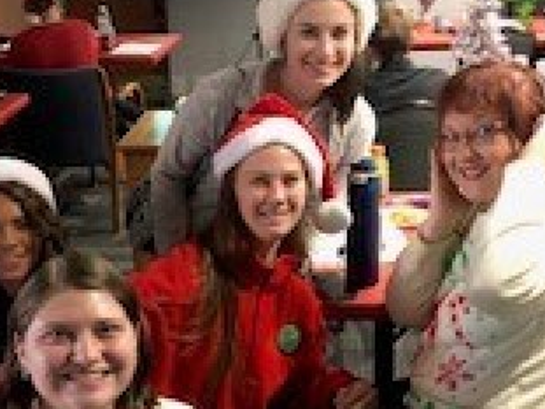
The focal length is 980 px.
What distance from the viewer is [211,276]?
71.3 inches

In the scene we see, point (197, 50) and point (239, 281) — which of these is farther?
point (197, 50)

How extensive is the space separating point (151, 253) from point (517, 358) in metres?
1.22

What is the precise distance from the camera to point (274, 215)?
180 cm

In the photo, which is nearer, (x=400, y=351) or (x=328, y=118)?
(x=328, y=118)

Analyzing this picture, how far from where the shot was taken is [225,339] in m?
1.82

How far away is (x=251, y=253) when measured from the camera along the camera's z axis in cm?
184

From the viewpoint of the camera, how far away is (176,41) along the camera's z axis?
18.3 feet

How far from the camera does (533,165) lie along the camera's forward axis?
5.50 ft

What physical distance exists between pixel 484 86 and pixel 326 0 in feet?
1.86

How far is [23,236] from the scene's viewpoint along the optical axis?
210 centimetres

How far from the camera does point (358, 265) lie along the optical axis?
213cm

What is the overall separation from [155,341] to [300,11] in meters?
0.92

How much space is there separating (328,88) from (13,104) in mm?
1923

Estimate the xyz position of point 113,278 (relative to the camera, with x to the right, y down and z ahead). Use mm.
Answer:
(-226, 104, 1376)

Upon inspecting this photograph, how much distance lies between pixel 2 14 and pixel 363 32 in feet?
16.4

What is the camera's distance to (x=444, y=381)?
5.90 ft

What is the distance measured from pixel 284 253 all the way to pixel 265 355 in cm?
20

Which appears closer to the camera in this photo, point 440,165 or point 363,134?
point 440,165

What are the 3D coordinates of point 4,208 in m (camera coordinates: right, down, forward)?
(-0.57, 0.01, 2.07)

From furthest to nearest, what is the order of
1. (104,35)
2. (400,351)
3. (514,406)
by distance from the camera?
1. (104,35)
2. (400,351)
3. (514,406)

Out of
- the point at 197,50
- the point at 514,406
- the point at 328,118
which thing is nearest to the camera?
the point at 514,406

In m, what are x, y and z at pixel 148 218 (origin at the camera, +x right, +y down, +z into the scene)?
(-0.32, 0.04, 2.54)
